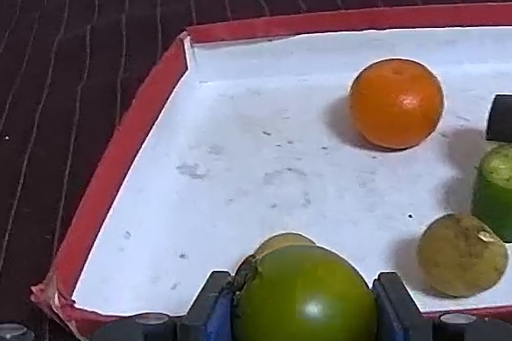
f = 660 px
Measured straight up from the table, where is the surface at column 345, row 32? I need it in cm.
Roughly 2.6 cm
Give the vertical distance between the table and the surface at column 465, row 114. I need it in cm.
Roughly 0.0 cm
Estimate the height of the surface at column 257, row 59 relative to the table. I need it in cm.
Roughly 1.6 cm
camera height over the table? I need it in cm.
Roughly 18.1 cm
